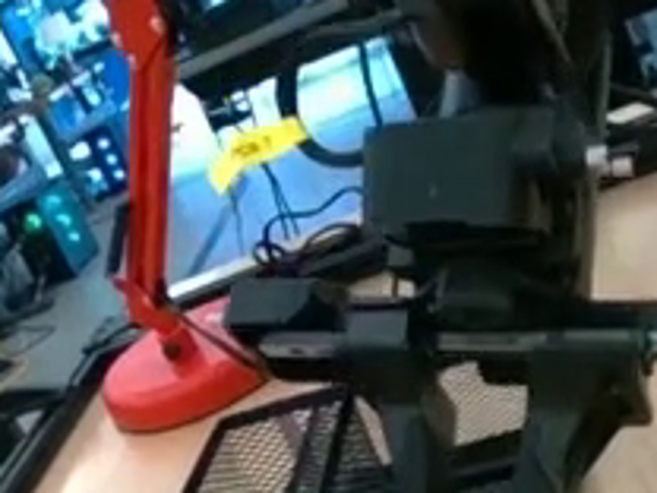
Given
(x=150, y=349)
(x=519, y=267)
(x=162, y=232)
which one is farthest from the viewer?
(x=150, y=349)

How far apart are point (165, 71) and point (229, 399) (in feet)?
0.693

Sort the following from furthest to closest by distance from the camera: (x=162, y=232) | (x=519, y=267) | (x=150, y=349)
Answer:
(x=150, y=349) > (x=162, y=232) > (x=519, y=267)

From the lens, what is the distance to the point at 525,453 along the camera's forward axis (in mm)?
309

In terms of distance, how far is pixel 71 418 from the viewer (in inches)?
28.16

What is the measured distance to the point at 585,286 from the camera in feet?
1.120

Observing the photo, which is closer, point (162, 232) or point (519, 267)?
point (519, 267)

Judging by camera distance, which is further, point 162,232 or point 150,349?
point 150,349

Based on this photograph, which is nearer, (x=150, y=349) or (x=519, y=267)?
(x=519, y=267)

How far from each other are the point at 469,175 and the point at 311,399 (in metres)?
0.328

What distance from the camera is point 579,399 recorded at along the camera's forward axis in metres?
0.312

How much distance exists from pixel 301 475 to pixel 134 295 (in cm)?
19.7

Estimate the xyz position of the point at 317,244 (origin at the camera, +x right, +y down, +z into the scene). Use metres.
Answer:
(-0.011, 0.000, 0.791)

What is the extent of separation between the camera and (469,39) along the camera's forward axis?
32.6cm

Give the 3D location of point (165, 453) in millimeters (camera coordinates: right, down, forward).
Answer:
(-99, 125, 607)

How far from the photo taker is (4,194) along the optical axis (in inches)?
170.69

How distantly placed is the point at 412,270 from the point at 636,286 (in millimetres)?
262

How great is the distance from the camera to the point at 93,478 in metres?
0.617

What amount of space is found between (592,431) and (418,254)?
0.077 metres

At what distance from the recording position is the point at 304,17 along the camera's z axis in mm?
1302

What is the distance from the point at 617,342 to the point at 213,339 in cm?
38.1

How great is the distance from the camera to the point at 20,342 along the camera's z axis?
4.062 m

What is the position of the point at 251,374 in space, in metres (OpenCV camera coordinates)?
(-0.050, 0.081, 0.639)
